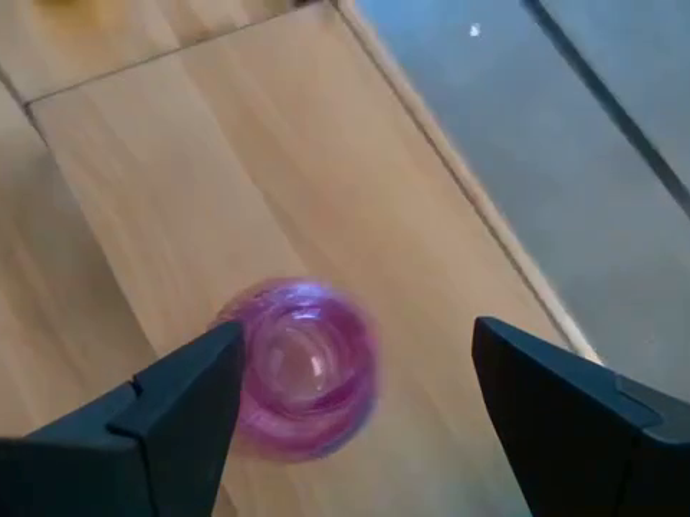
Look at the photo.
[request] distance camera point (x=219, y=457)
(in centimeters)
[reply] Approximately 8.6 centimeters.
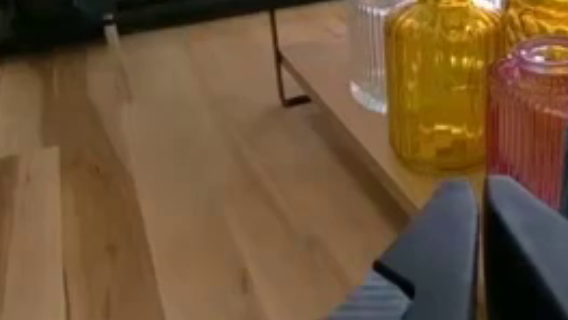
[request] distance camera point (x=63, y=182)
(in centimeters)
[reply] Approximately 48.4 centimeters.
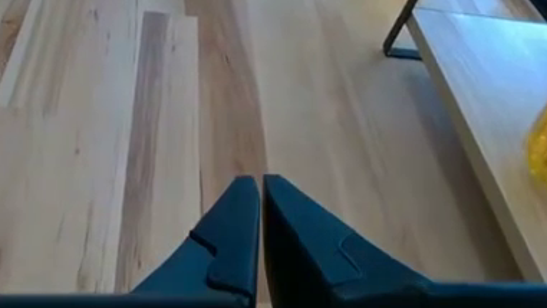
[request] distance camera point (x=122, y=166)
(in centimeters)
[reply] Approximately 27.2 centimeters.
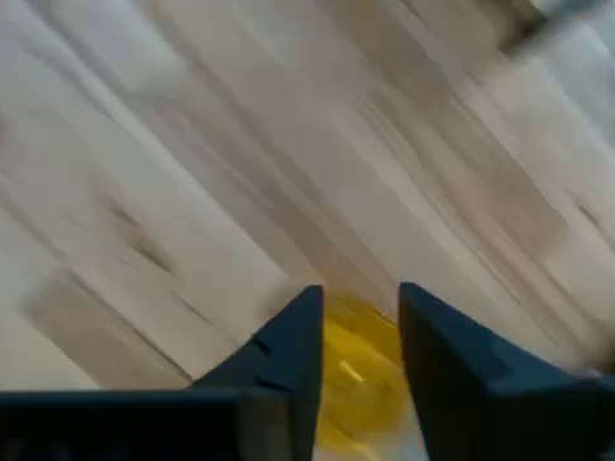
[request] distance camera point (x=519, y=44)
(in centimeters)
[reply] Approximately 27.2 centimeters.
